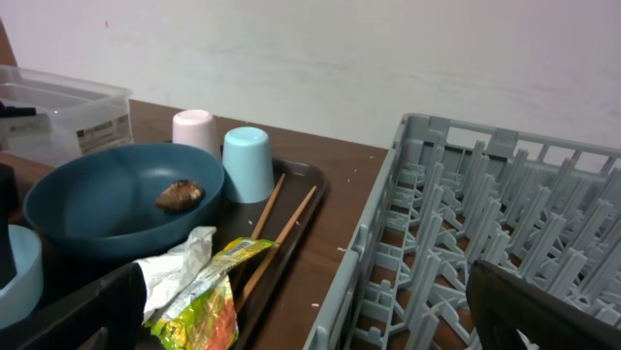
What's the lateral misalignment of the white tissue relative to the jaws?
11.7 cm left
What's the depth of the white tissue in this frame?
26.6 cm
